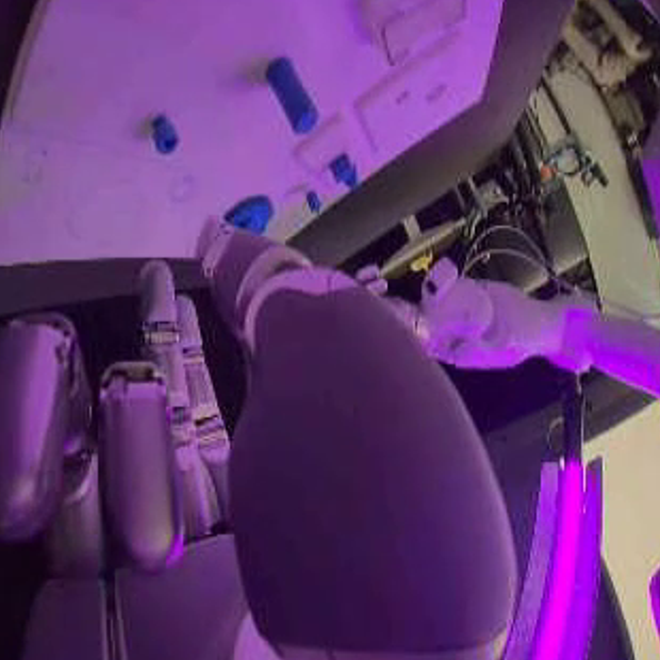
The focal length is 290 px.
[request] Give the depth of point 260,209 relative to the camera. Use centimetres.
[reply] ~29.1 centimetres.
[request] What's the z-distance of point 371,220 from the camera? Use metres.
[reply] ~0.618 metres.
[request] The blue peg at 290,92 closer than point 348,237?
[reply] Yes.
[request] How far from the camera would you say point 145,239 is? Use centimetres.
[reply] ~22.5 centimetres.
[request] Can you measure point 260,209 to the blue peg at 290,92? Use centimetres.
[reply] ~15.8 centimetres.
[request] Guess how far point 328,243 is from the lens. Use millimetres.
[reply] ~615 millimetres.
